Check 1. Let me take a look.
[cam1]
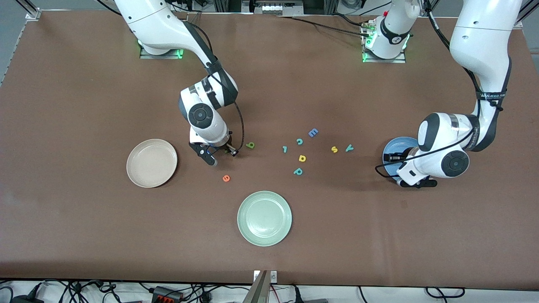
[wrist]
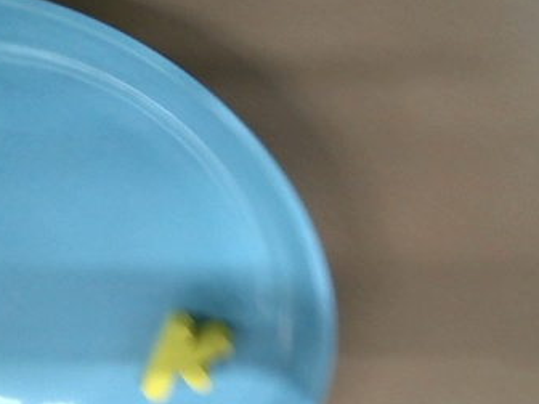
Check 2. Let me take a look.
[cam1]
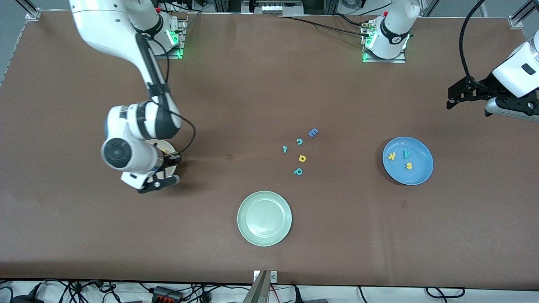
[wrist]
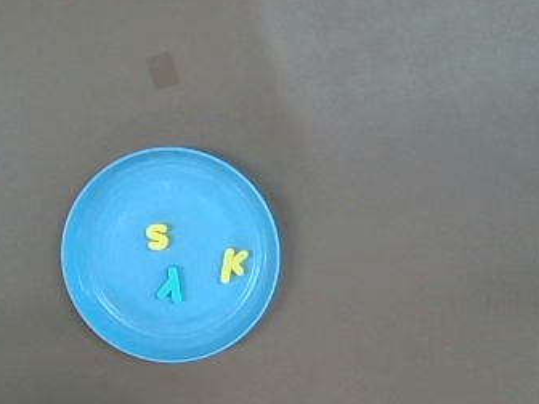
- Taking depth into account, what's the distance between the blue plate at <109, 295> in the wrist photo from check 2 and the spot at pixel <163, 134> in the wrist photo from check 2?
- Around 15.9 cm
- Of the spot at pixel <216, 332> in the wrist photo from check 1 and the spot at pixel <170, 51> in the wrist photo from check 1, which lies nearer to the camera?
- The spot at pixel <170, 51> in the wrist photo from check 1
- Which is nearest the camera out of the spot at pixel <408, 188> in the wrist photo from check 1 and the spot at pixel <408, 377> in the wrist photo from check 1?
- The spot at pixel <408, 188> in the wrist photo from check 1
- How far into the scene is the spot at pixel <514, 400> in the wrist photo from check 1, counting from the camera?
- Around 22.4 cm
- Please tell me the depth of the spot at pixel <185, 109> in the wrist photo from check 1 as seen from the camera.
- Around 16.0 cm
